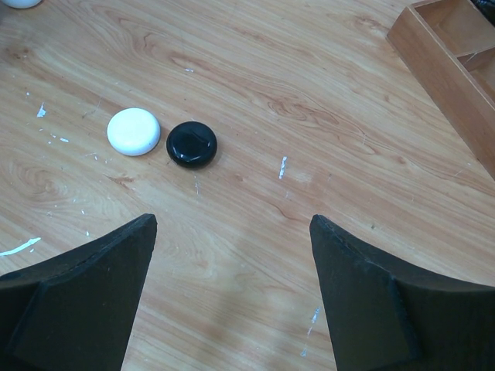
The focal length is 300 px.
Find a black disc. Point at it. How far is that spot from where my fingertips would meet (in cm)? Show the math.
Where the fingertips would meet: at (232, 223), depth: about 14.9 cm
Black disc: at (191, 141), depth: about 28.8 cm
Ahead = object depth - fingertip depth = 28.8 - 14.9 = 13.9 cm
Right of the fingertips: about -4.5 cm
Down from the fingertips: about -6.0 cm
Distance = sqrt(ahead^2 + right^2 + down^2) = sqrt(13.9^2 + (-4.5)^2 + (-6.0)^2) = 15.8 cm
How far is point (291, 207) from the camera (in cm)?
29.6
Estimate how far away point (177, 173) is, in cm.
29.6
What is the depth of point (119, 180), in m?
0.29
